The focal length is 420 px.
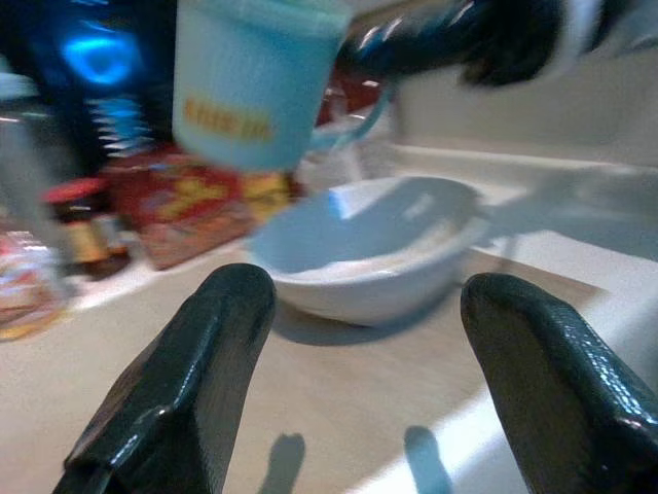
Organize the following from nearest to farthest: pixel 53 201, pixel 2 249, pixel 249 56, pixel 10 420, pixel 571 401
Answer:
1. pixel 571 401
2. pixel 249 56
3. pixel 10 420
4. pixel 2 249
5. pixel 53 201

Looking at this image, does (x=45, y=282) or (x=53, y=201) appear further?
(x=53, y=201)

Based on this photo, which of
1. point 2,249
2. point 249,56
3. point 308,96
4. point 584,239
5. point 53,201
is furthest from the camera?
point 53,201

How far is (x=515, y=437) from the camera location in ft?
0.26

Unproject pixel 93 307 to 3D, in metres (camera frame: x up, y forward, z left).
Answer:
(-0.059, 0.404, 0.233)

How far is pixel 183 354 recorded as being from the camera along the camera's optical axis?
64 millimetres

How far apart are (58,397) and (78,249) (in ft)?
0.71

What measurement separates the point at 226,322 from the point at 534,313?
5.5cm

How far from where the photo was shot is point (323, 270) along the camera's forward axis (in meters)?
0.33

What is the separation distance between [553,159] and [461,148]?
0.11 metres

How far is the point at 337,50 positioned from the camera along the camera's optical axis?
0.645ft

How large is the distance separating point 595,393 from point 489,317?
3.2 cm

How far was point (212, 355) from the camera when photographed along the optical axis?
6.5cm

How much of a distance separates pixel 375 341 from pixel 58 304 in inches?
12.34

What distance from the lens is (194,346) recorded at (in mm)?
65

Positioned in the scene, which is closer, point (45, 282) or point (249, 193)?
point (45, 282)

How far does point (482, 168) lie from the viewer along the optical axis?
46.5cm

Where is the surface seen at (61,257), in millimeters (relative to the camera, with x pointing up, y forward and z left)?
(-11, 402, 263)

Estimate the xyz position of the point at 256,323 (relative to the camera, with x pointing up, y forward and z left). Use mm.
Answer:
(-16, 89, 16)

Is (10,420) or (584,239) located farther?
(584,239)

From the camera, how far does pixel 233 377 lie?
2.99 inches

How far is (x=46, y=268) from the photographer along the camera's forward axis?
1.263ft

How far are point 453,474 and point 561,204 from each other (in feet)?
0.94
